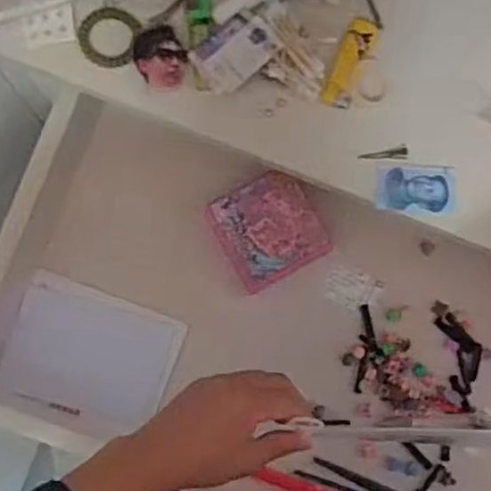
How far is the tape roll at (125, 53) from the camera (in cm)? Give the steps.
Endpoints: (76, 29), (141, 29)
True size ≈ 5.4 cm
Apparent size = 141 - 76 = 65 px
Focal length ≈ 660 px
Depth = focal length · true size / apparent size = 660 · 5.4 / 65 = 54.8 cm
